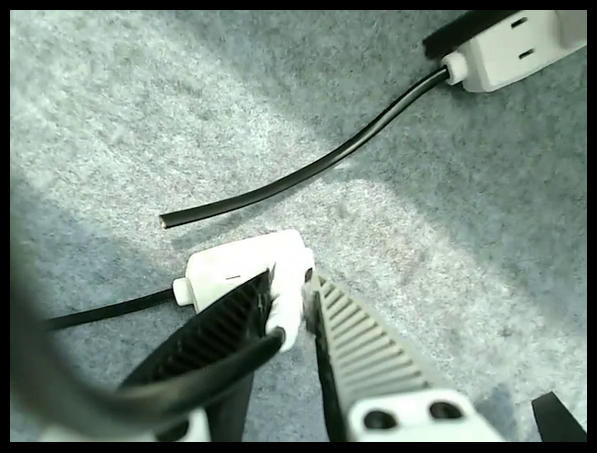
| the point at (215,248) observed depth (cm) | 17.1 |
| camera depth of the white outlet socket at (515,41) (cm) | 15.4 |
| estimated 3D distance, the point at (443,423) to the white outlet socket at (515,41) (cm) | 14.5 |
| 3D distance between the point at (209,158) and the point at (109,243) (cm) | 5.4 |
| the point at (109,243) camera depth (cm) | 16.7 |
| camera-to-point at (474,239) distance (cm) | 20.0 |
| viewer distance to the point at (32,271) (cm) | 16.5 |
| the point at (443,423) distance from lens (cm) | 7.2 |
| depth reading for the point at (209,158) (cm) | 16.4 |
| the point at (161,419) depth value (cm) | 7.1 |
